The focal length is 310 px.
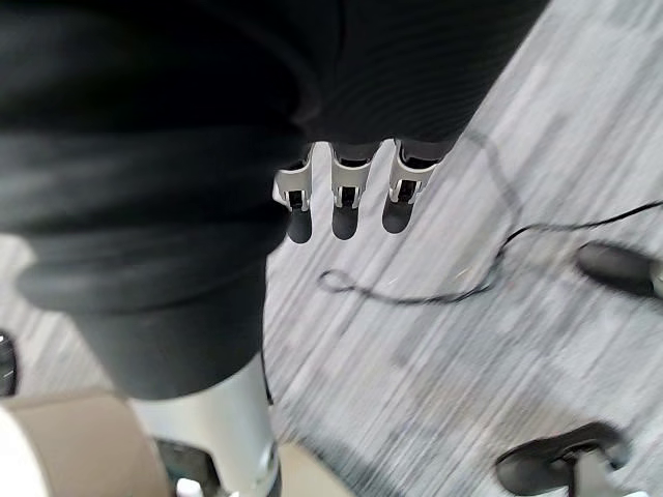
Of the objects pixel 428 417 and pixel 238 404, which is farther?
pixel 428 417

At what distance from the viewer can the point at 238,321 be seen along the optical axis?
0.061 metres

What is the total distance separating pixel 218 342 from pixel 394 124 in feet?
0.201

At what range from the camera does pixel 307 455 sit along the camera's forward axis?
22.62 inches

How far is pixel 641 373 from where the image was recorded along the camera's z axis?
434mm

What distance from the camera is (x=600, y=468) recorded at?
42.4 cm

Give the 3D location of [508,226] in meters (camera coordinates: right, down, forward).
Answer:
(0.301, -0.058, 0.514)

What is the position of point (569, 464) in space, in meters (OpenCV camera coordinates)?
(0.346, 0.288, 0.439)

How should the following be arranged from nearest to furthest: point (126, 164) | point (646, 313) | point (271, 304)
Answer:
point (126, 164), point (646, 313), point (271, 304)

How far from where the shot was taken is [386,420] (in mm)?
535

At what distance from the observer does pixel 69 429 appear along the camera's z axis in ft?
2.190

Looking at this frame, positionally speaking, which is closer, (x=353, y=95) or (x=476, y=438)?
(x=353, y=95)

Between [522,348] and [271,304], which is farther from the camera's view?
[271,304]

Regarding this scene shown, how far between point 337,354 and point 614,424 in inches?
16.41

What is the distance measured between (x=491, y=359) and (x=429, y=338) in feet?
0.317

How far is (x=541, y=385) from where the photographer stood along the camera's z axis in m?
0.472

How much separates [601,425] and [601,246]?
0.836 feet

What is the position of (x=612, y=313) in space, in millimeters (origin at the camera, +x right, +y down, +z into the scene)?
(423, 76, 457)

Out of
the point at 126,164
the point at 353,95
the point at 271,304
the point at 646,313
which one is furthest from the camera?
the point at 271,304

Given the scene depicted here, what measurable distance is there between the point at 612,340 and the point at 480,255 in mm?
215

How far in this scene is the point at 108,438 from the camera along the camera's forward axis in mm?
708

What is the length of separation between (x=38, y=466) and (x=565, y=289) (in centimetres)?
94.6

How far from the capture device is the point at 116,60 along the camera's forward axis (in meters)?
0.036
